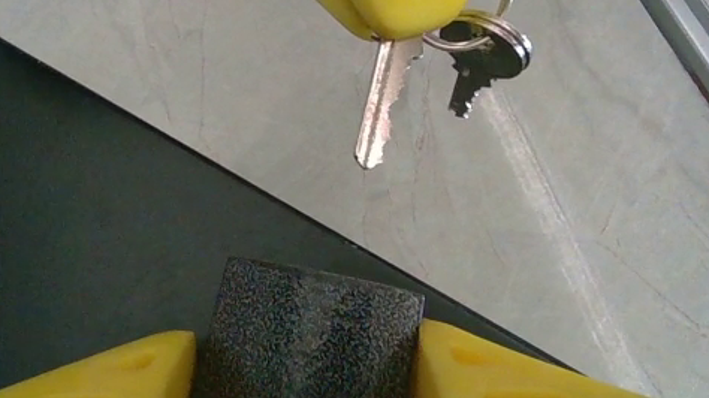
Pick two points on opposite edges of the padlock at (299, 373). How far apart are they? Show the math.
Actual size ≈ 3.1 cm
Opposite edges: (197, 353), (409, 395)
Apparent size = sqrt((409 - 197)^2 + (395 - 353)^2) = 216 px
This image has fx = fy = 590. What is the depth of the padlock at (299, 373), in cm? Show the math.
Distance = focal length * actual size / apparent size = 590 * 3.1 / 216 = 8.5 cm
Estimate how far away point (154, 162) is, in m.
0.11
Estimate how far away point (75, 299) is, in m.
0.10
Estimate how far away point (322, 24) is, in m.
0.32
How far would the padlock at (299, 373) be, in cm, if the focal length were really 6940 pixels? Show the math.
Distance = focal length * actual size / apparent size = 6940 * 3.1 / 216 = 99.6 cm
